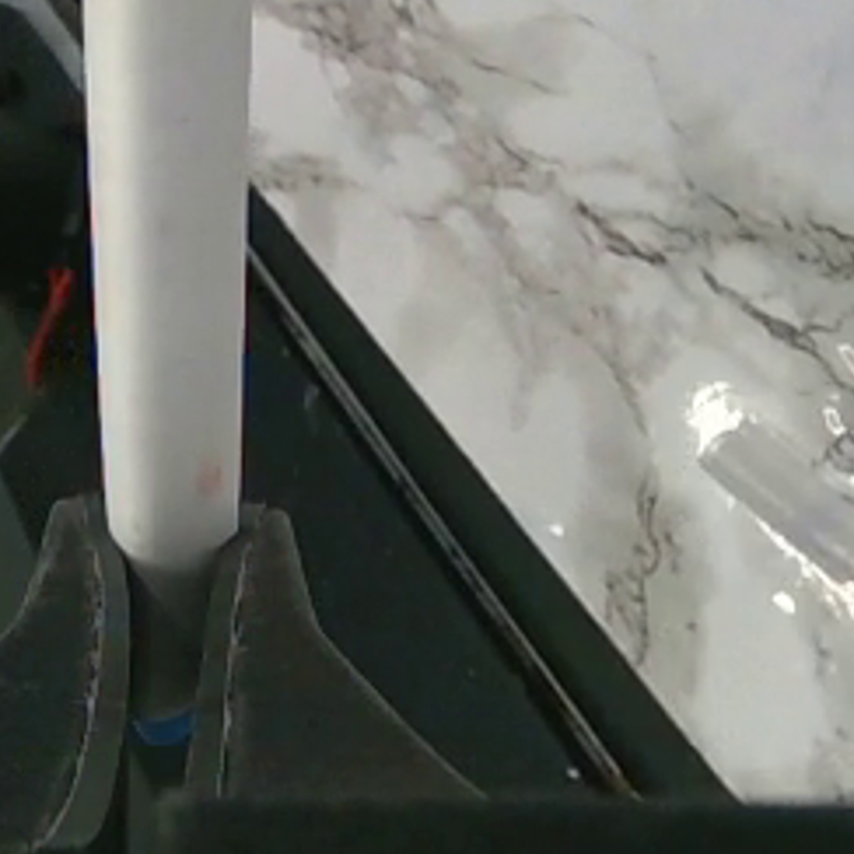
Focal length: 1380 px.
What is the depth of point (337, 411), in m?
0.40
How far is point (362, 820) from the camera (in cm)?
3.4
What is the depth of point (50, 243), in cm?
47.5
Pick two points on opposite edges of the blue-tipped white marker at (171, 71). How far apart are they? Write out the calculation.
Real span ≈ 1.2 cm
Endpoints: (85, 74), (250, 69)
Apparent span = √((250 − 85)² + (74 − 69)²) = 165 px
